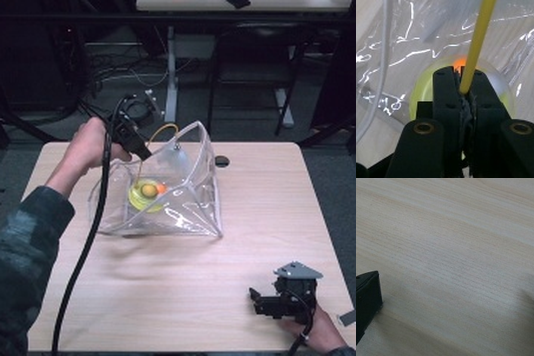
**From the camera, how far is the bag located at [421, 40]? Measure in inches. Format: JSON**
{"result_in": 13.6}

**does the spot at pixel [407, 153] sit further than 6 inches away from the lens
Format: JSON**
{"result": false}

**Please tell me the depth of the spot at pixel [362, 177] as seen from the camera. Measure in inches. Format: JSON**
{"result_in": 2.3}

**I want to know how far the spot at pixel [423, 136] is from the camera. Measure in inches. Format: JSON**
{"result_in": 2.8}

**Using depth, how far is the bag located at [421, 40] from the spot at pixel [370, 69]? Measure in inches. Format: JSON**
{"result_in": 3.1}

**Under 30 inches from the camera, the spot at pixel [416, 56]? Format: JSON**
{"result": true}

